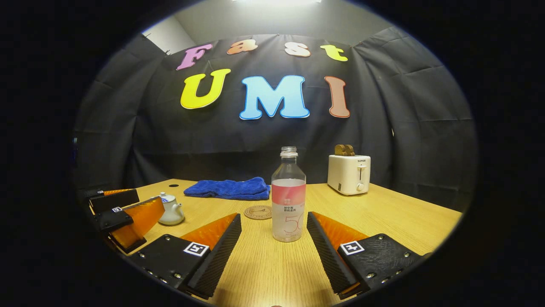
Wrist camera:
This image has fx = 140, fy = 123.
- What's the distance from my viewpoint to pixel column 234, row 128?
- It's roughly 67.4 centimeters from the lens.
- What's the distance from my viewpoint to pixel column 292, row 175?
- It's roughly 20.3 centimeters from the lens.
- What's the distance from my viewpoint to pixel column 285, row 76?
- It's roughly 65.2 centimeters from the lens.
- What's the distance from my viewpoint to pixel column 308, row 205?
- It's roughly 40.0 centimeters from the lens.
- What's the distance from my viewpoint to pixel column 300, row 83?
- It's roughly 65.1 centimeters from the lens.
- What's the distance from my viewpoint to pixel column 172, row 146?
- It's roughly 67.7 centimeters from the lens.
